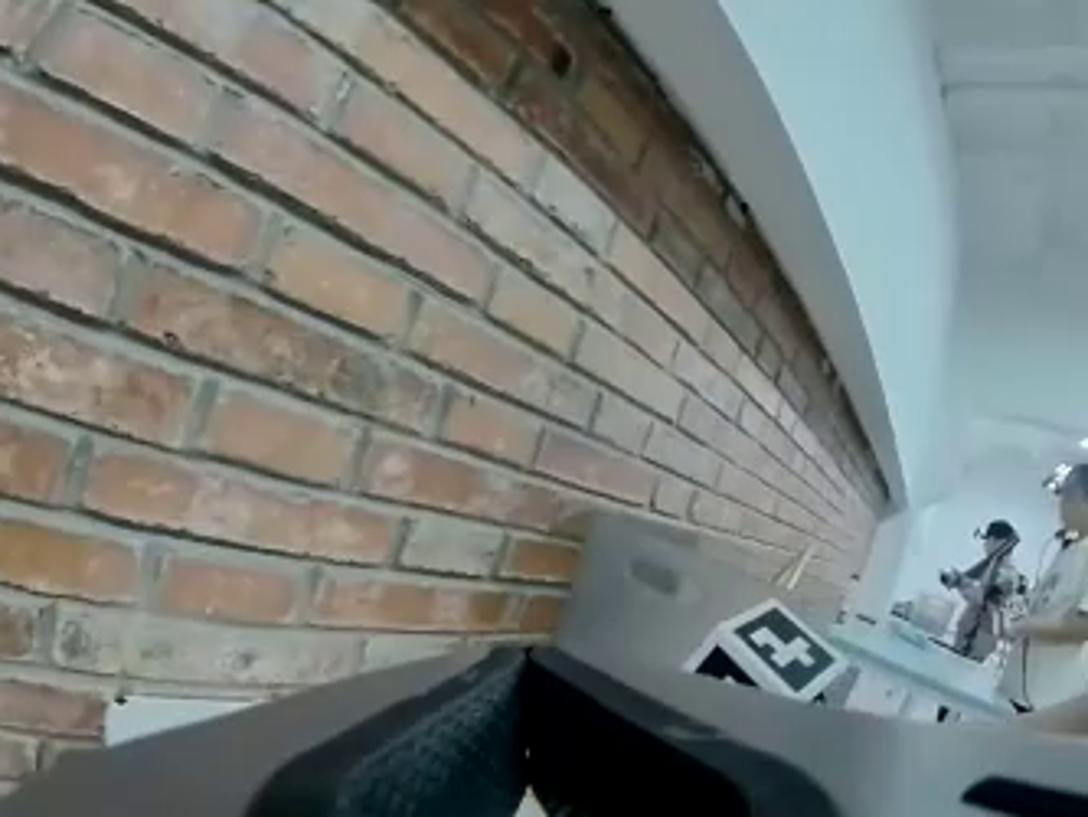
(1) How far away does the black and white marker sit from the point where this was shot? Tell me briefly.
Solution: 0.247 m from the camera.
